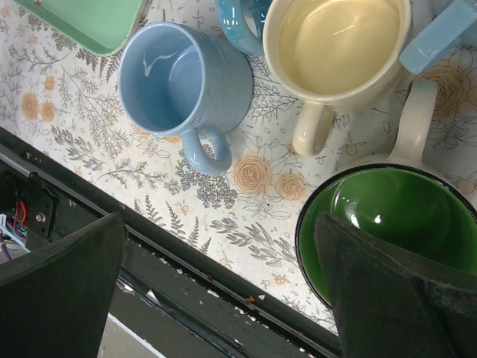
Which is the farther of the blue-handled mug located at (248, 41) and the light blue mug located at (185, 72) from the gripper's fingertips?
The light blue mug
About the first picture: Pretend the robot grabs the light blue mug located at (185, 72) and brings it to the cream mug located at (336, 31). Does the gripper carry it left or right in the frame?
Right
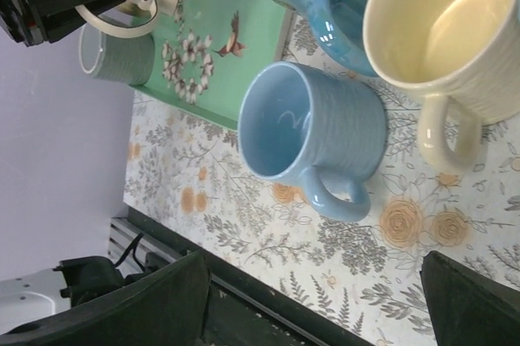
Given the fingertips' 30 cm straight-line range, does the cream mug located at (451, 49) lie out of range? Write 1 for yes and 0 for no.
0
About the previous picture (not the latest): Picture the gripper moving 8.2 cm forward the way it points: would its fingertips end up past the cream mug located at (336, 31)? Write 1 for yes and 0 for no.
0
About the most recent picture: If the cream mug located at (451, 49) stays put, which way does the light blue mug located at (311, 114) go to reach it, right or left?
Right
